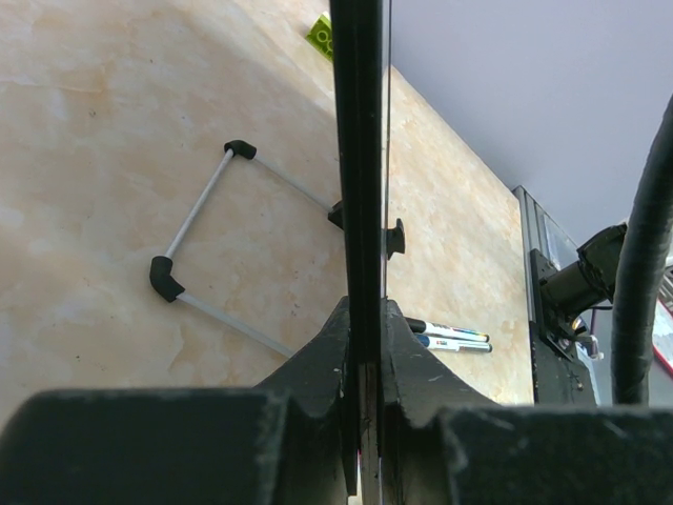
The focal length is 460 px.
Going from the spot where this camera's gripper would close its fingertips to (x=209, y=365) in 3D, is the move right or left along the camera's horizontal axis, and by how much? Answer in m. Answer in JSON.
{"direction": "left", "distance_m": 0.077}

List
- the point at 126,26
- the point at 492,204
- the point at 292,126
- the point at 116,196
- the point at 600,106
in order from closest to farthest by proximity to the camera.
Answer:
the point at 116,196
the point at 126,26
the point at 292,126
the point at 492,204
the point at 600,106

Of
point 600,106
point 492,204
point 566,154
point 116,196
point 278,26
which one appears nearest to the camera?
point 116,196

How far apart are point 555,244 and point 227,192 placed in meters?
0.671

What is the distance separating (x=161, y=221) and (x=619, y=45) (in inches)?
29.78

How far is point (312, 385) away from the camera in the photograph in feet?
0.255

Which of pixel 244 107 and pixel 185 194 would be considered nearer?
pixel 185 194

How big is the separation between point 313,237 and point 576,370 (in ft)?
1.293

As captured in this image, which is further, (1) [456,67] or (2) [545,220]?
(2) [545,220]

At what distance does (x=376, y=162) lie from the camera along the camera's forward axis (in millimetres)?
67

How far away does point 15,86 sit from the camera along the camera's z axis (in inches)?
10.29

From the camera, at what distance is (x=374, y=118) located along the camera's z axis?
0.063 m

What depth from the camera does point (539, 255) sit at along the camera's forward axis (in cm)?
67.7

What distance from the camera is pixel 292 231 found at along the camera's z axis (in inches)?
13.66

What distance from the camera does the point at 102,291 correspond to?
9.01 inches

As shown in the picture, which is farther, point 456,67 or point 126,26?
point 456,67

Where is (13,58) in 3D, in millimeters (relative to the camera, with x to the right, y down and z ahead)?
(-185, -112, 272)

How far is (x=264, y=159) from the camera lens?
37.2 cm

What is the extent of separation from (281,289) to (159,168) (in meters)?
0.109

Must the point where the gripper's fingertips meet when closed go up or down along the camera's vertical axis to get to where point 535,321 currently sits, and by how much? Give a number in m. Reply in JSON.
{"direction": "down", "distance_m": 0.066}

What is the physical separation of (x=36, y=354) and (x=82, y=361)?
18 mm

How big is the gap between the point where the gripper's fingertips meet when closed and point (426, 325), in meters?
0.239

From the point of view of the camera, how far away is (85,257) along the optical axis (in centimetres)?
23.4

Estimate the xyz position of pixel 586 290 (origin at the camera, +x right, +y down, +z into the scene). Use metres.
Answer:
(0.321, 0.049, 0.561)

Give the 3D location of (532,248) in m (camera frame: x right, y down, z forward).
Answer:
(0.313, -0.006, 0.703)

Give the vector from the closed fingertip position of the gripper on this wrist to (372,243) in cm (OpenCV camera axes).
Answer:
(-0.4, -2.1, -7.2)

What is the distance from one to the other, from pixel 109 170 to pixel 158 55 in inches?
5.39
